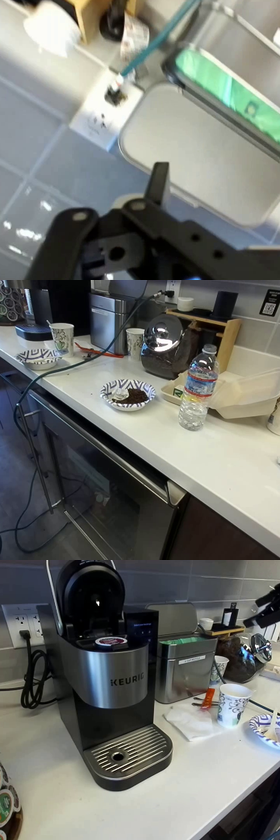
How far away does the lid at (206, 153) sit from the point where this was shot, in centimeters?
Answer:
55.9 cm from the camera.
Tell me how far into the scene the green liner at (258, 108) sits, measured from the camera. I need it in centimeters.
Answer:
Close to 31.2 cm.
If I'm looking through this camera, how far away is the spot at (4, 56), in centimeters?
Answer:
54.8 cm.
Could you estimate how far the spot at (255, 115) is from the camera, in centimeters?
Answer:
The camera is 32.8 cm from the spot at (255, 115).
